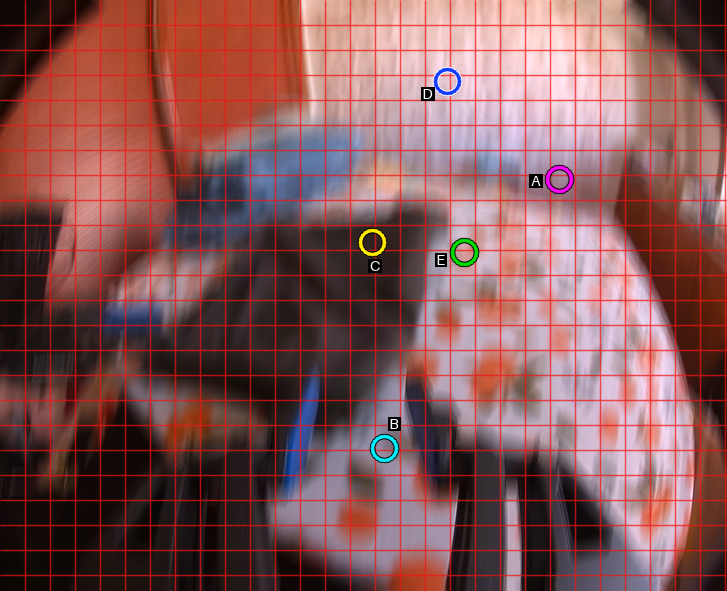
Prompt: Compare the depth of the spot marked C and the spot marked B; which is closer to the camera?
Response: The spot marked B

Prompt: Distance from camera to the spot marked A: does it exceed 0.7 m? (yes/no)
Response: Yes

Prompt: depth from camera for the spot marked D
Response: ~1.392 m

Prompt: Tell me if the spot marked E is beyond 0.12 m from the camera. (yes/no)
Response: Yes

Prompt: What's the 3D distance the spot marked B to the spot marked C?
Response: ~0.183 m

